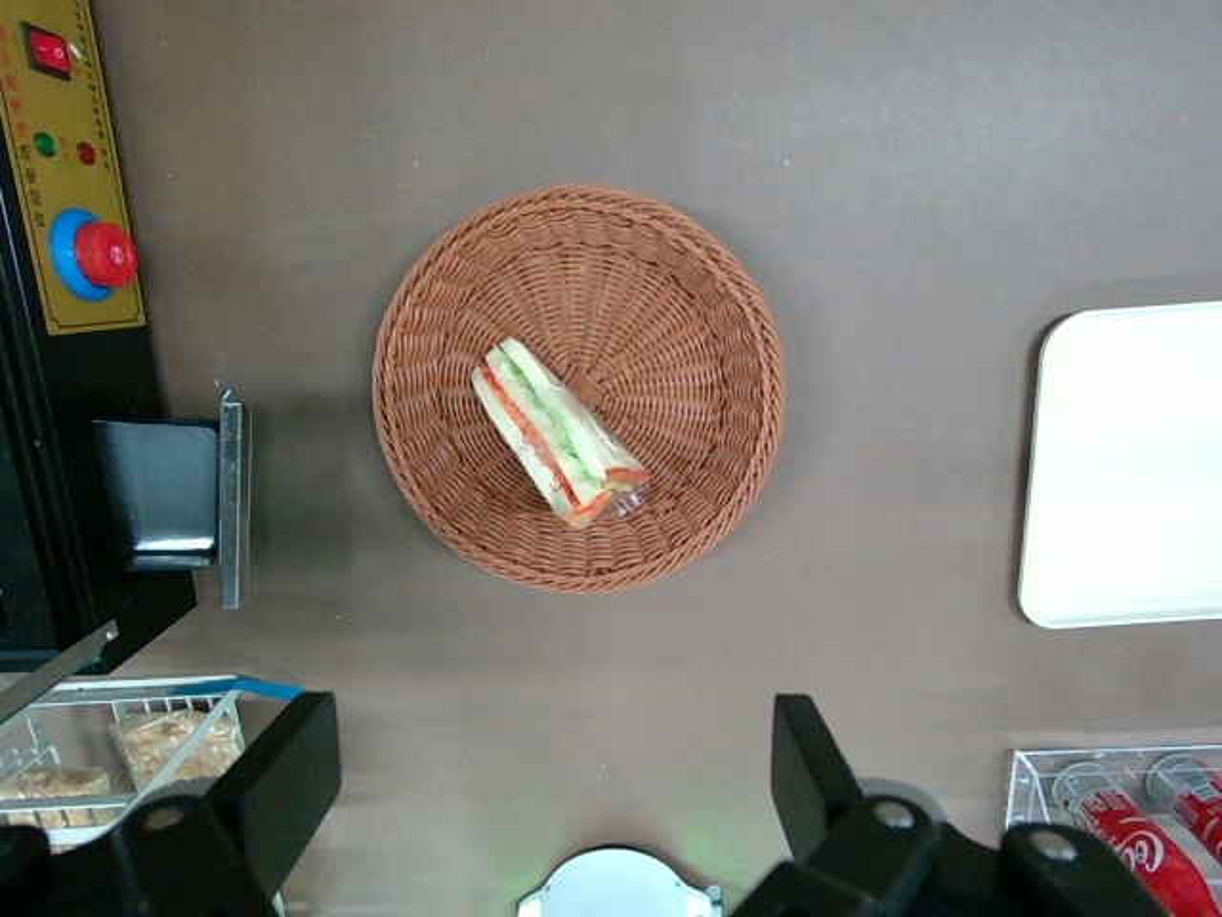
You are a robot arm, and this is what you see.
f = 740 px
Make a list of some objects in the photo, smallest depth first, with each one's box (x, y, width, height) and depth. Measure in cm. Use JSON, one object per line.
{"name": "wrapped sandwich", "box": [472, 338, 177, 191], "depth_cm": 48.5}
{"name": "round wicker basket", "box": [372, 185, 413, 407], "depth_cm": 55.1}
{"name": "white tray", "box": [1020, 302, 202, 327], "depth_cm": 60.3}
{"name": "packaged bread", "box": [0, 766, 120, 63], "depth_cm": 62.6}
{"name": "red soda can", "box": [1052, 762, 170, 155], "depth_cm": 63.1}
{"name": "packaged bread", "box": [115, 709, 127, 80], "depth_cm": 65.3}
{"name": "white wire basket", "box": [0, 676, 244, 174], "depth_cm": 68.0}

